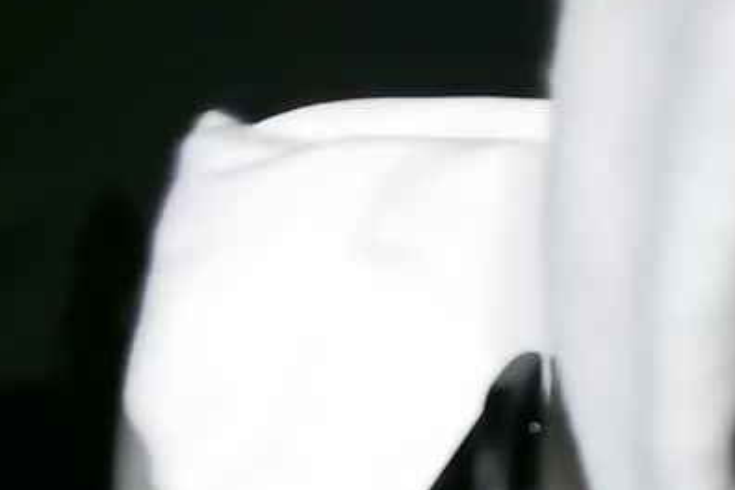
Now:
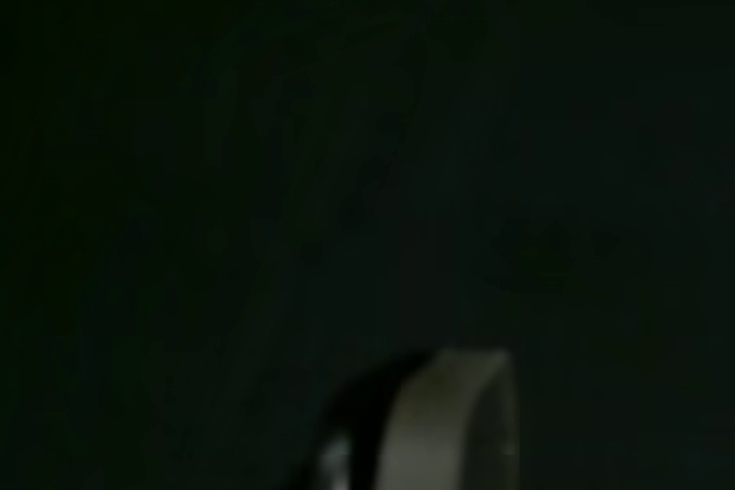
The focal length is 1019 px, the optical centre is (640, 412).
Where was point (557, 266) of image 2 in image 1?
out of view
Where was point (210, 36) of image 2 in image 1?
out of view
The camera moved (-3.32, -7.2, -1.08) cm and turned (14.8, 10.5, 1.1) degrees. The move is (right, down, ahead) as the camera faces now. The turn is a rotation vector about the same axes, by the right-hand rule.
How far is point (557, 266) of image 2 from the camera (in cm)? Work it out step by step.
Same point in image 1: out of view, so can't triangulate
Depth: about 29.6 cm
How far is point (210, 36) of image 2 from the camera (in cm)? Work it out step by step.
Same point in image 1: out of view, so can't triangulate
Depth: about 40.0 cm
